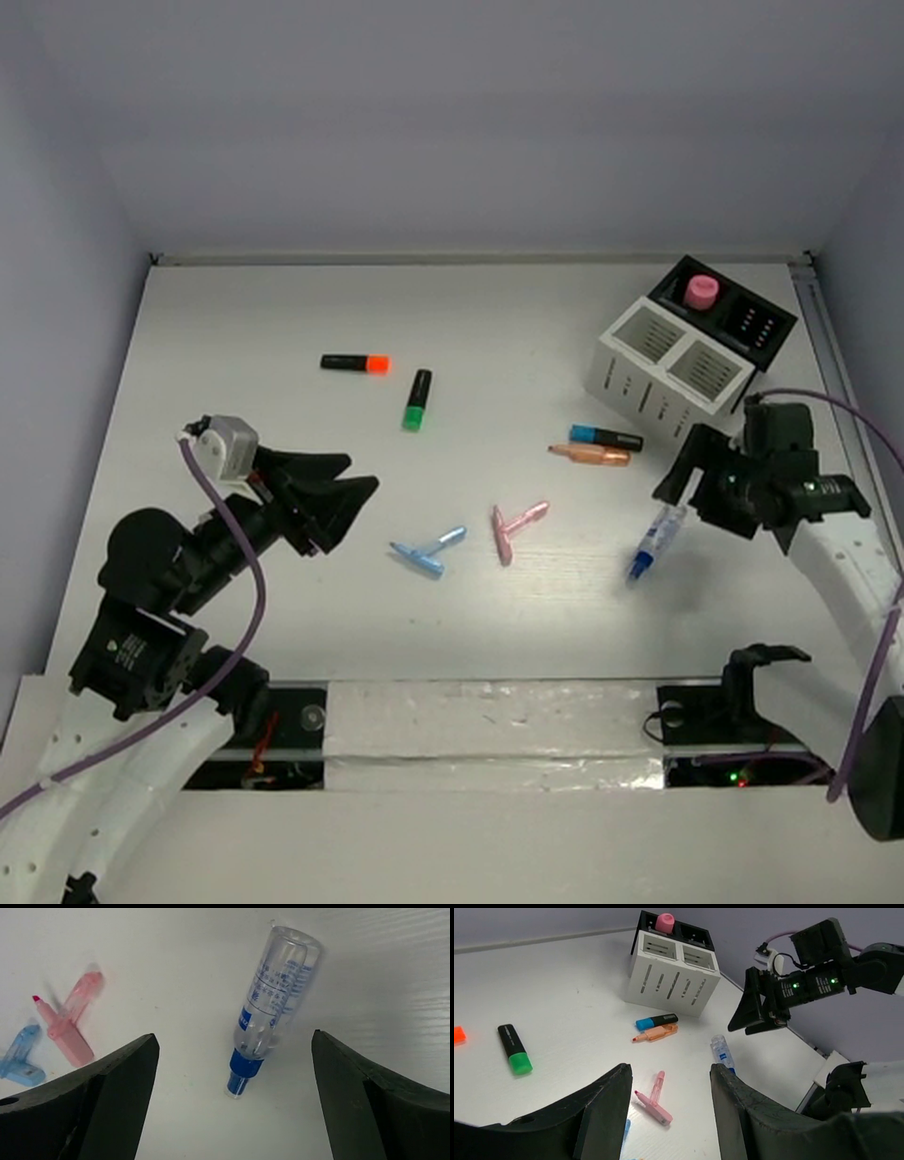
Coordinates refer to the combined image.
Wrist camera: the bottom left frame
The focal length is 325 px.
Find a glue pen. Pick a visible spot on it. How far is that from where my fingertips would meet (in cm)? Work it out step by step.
Where the fingertips would meet: at (234, 1040), depth ≈ 14.9 cm
Glue pen: at (273, 999), depth ≈ 19.5 cm
Ahead = object depth − fingertip depth = 19.5 − 14.9 = 4.6 cm
Right of the fingertips ≈ 2.2 cm
Down from the fingertips ≈ -1.8 cm
Distance = √(ahead² + right² + down²) = √(4.6² + 2.2² + (-1.8)²) = 5.4 cm
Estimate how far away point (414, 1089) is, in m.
0.083
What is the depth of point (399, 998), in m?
0.194
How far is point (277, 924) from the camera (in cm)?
20.6
